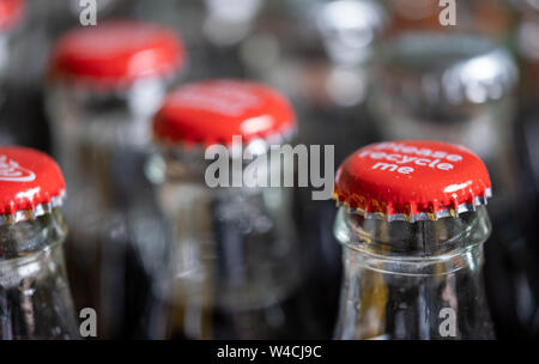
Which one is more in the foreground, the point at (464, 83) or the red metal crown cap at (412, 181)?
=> the red metal crown cap at (412, 181)
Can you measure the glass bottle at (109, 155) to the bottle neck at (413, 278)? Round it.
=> around 12cm
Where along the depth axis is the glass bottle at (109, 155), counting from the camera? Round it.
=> around 31cm
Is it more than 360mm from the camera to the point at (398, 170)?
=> no
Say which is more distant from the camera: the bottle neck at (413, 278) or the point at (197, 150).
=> the point at (197, 150)
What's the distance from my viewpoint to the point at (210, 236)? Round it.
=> around 27cm
